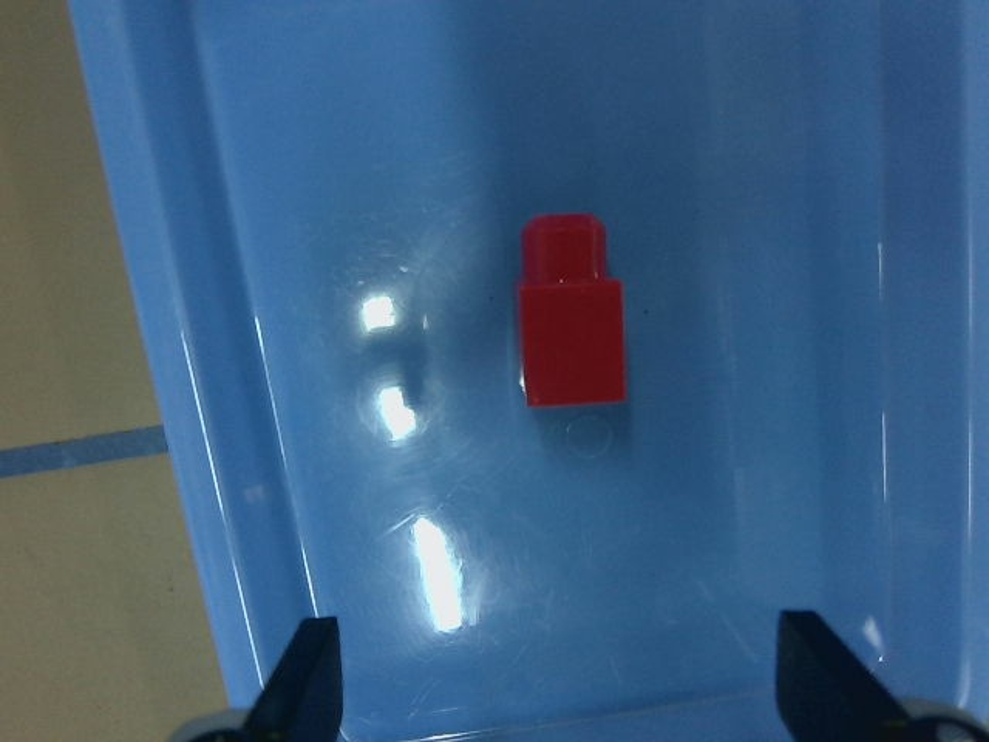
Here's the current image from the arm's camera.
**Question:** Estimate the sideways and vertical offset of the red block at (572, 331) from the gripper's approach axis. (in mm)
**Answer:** To line the gripper up with the red block at (572, 331) in its own frame, it should move 9mm right and 64mm up.

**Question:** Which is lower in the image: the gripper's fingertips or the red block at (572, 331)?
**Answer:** In the image, the gripper's fingertips appear lower than the red block at (572, 331).

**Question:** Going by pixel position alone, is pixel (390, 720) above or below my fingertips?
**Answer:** In the image, pixel (390, 720) is below the fingertips.

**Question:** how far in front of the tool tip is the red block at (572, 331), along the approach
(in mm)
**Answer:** To be level with the red block at (572, 331), the gripper must still advance 61mm.

